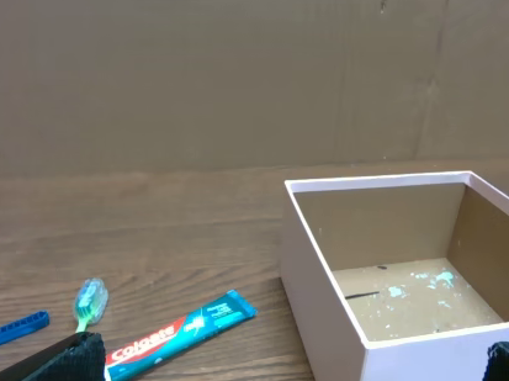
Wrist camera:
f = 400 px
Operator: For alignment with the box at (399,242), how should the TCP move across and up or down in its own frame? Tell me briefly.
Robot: Shift 4.3 in to the right and 5.2 in down.
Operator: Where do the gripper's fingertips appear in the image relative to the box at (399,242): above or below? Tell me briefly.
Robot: The gripper's fingertips appear below the box at (399,242) in the image.
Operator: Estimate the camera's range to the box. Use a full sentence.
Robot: The z-distance from the camera to the box is 16.0 in.
